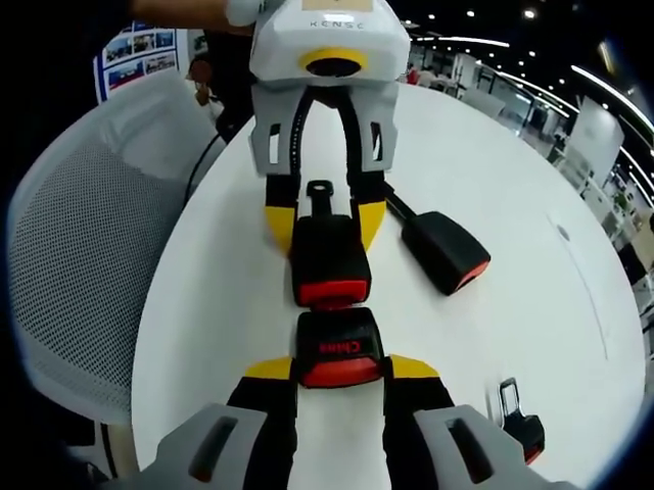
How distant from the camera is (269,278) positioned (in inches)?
6.65

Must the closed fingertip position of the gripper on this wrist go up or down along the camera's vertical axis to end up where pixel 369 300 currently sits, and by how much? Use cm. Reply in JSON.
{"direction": "up", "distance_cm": 2.5}

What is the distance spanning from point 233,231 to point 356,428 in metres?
0.199

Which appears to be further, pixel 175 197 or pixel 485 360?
pixel 175 197

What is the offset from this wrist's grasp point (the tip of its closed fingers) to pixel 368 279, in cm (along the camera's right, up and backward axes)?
(1.8, 4.5, -1.3)

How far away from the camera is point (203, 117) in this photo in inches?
10.77

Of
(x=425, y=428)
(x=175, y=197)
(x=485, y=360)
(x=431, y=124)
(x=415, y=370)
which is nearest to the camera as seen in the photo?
(x=425, y=428)

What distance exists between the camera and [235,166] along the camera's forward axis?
27.9cm

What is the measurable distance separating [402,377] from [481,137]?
0.724 meters

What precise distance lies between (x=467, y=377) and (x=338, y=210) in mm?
195

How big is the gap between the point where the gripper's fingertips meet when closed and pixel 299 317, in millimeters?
33

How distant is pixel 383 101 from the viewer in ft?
0.393

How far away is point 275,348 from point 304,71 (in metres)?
0.172

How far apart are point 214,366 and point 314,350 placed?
81 mm

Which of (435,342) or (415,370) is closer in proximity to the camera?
(415,370)

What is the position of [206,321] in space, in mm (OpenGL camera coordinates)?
(-98, -53, -141)

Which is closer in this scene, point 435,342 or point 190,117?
point 435,342

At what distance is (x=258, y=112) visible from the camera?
0.365 ft

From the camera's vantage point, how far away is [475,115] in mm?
761

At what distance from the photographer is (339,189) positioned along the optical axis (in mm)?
244

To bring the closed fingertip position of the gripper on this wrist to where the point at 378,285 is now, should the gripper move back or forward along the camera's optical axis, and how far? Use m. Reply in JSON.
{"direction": "forward", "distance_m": 0.043}

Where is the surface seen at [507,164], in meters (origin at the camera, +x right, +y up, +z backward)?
(0.431, 0.219, -0.377)

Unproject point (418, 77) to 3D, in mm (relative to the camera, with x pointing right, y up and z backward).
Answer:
(2079, 4342, -3719)

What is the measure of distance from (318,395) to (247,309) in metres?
0.081

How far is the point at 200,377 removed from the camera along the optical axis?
114 mm

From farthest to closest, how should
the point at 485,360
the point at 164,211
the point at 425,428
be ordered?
1. the point at 164,211
2. the point at 485,360
3. the point at 425,428

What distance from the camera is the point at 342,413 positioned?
4.29 inches
